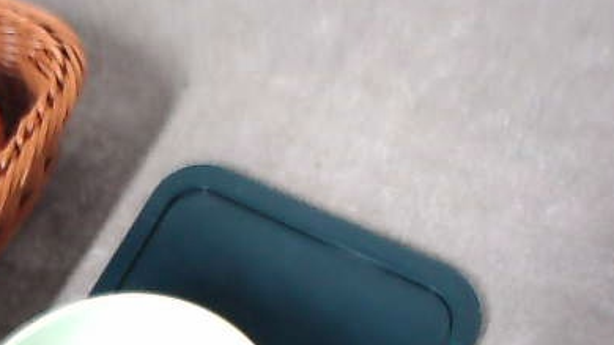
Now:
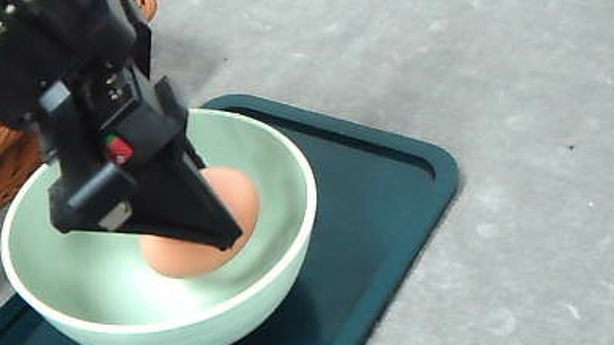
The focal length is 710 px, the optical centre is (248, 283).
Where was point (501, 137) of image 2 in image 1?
[536, 243]
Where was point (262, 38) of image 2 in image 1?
[230, 47]
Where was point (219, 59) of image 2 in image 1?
[177, 83]
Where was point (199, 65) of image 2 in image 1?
[151, 95]
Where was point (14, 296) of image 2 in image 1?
out of view
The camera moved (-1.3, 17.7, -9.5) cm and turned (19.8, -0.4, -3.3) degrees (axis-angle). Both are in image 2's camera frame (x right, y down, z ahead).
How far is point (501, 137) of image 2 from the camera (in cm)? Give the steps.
Match in image 1: (536, 243)
Lens distortion: small
Corrected for the turn = (536, 243) rotated by (-19.8, 0.4, 3.3) degrees = (550, 513)
Parallax in y = 513 - 137 = 376 px
Pixels from centre = 513 - 283 = 230 px
Depth = (focal length * move down - pixels from centre * move ahead) / parallax = (710 * 17.7 - 230 * (-9.5)) / 376 = (12567 - (-2185)) / 376 = 14752 / 376 = 39.2 cm
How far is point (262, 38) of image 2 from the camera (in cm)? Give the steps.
Match in image 1: (230, 47)
Lens distortion: small
Corrected for the turn = (230, 47) rotated by (-19.8, 0.4, 3.3) degrees = (242, 300)
Parallax in y = 300 - 38 = 262 px
Pixels from centre = 300 - 283 = 17 px
Depth = (focal length * move down - pixels from centre * move ahead) / parallax = (710 * 17.7 - 17 * (-9.5)) / 262 = (12567 - (-161.5)) / 262 = 12728.5 / 262 = 48.6 cm
